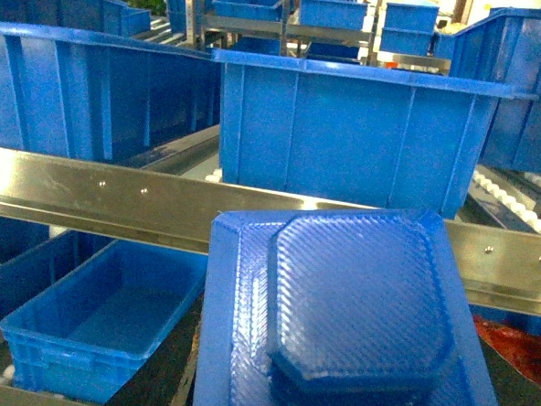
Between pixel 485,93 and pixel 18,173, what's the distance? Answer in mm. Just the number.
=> 569
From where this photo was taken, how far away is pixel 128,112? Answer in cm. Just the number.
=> 52.6
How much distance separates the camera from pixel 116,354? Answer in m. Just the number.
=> 0.706
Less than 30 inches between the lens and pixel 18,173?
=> yes
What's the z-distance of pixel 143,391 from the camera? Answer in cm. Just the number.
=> 6.1
